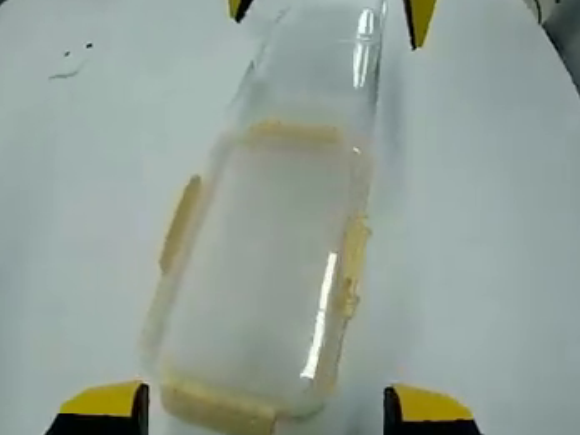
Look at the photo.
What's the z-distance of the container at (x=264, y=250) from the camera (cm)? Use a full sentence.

The container at (x=264, y=250) lies at roughly 21cm from the camera.

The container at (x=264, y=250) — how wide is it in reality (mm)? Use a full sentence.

Side to side, the width of the container at (x=264, y=250) is about 119mm.

